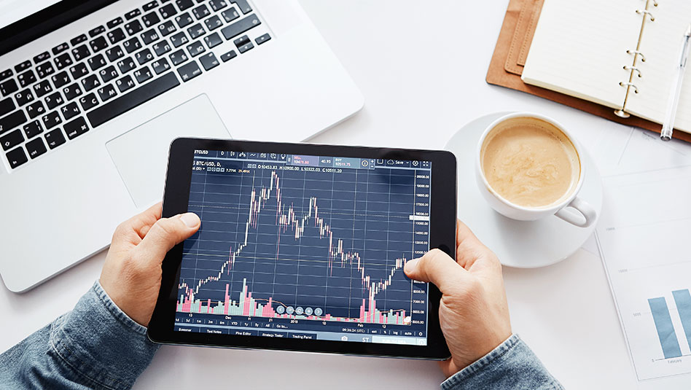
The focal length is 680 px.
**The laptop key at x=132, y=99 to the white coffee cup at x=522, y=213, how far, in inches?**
Somewhere around 15 in.

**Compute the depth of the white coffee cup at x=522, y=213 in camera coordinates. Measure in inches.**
23 in.

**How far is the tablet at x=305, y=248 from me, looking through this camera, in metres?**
Estimated at 0.57 m.

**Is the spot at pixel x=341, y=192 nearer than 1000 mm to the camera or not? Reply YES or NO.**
YES

